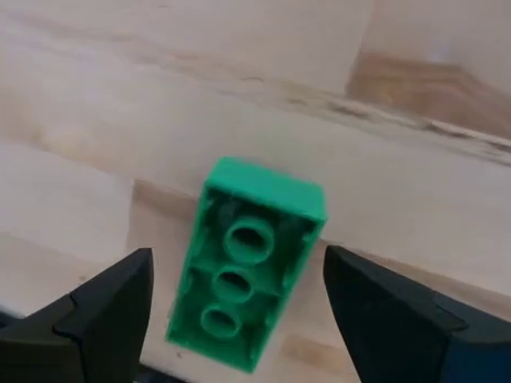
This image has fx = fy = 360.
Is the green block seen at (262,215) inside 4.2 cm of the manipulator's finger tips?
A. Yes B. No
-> A
